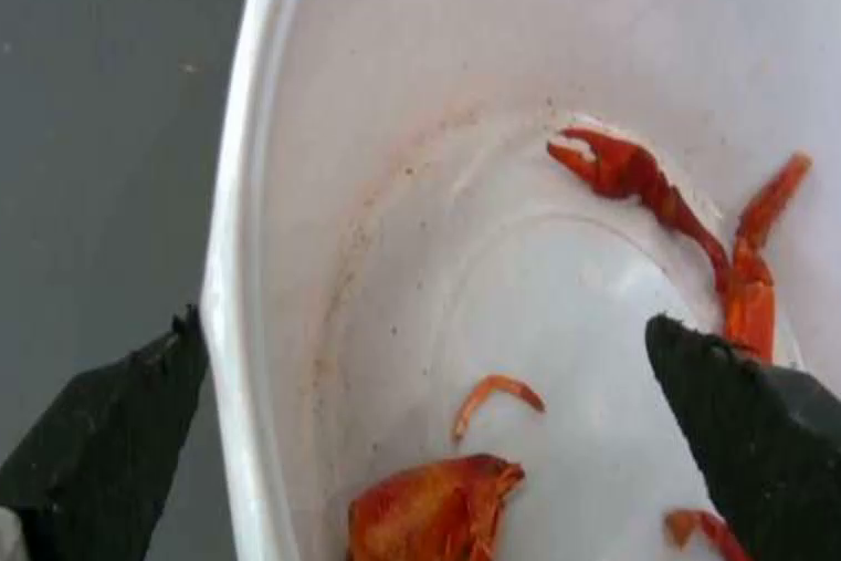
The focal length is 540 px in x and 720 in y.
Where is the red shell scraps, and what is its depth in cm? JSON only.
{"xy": [429, 530], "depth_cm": 15.1}
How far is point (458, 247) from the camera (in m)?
0.188
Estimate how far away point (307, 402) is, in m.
0.164
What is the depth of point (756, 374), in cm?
9.3
